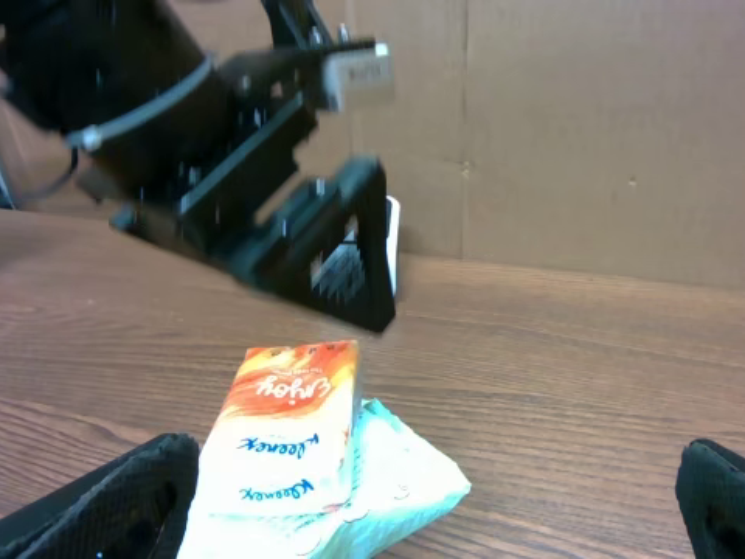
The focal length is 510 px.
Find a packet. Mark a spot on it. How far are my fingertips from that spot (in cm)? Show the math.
Where the fingertips would meet: at (438, 462), depth ≈ 9.5 cm
Packet: at (277, 458), depth ≈ 17.7 cm
Forward = object depth − fingertip depth = 17.7 − 9.5 = 8.2 cm
Right of the fingertips ≈ -5.7 cm
Down from the fingertips ≈ 2.9 cm
Total distance = √(forward² + right² + down²) = √(8.2² + (-5.7)² + 2.9²) = 10.4 cm
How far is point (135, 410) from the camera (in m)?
0.386
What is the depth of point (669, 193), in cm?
55.5
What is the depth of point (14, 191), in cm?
90.5
